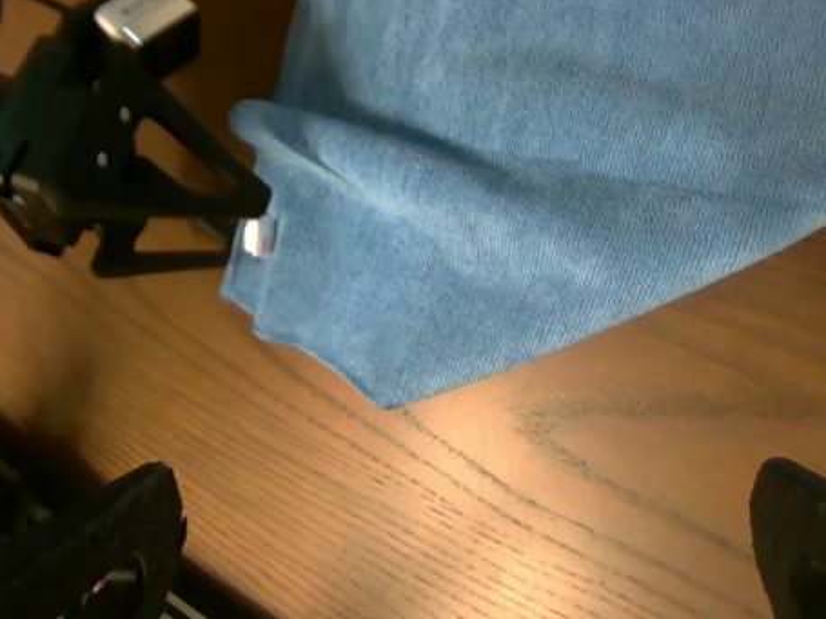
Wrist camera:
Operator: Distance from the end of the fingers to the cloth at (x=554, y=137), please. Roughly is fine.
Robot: roughly 187 mm
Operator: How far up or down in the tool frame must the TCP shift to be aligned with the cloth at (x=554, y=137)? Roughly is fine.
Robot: up 27 mm
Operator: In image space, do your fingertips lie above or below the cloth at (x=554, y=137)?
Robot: below
